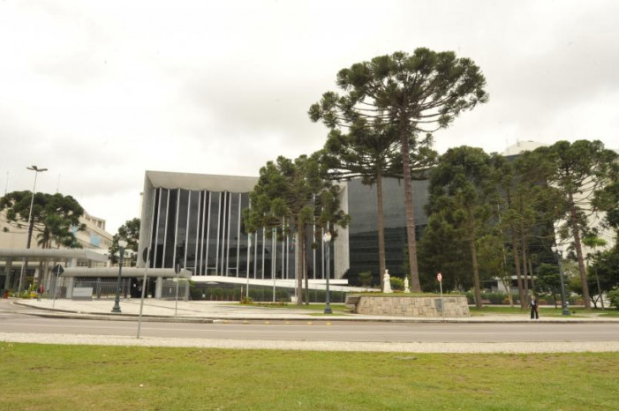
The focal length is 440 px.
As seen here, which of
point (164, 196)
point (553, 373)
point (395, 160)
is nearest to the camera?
point (553, 373)

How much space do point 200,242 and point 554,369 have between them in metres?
73.9

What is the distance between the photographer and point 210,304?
43166mm

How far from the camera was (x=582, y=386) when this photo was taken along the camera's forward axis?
6778mm

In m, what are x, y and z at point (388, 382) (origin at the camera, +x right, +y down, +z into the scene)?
(1.23, 2.76, 6.97)

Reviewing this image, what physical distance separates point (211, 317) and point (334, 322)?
6611 mm

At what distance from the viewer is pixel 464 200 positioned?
38.5 metres

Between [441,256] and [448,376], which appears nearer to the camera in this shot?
[448,376]

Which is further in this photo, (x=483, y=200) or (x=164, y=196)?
(x=164, y=196)

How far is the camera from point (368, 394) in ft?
19.7

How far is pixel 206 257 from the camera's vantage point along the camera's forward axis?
7780cm

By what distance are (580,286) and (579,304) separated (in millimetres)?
10225

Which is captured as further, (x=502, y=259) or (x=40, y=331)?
(x=502, y=259)

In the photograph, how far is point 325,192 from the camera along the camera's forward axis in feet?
134

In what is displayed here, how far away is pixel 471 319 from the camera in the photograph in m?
24.9

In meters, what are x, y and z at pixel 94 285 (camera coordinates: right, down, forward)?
(-22.13, 8.18, 45.54)

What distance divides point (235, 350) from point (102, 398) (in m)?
5.07

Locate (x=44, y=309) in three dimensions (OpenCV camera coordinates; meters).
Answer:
(-15.72, 6.14, 26.37)

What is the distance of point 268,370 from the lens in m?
7.73

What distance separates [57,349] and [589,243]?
49.9 metres

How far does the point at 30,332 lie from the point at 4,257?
4213 cm

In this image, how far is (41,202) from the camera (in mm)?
60934

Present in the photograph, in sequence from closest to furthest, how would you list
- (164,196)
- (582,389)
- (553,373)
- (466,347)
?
(582,389) < (553,373) < (466,347) < (164,196)
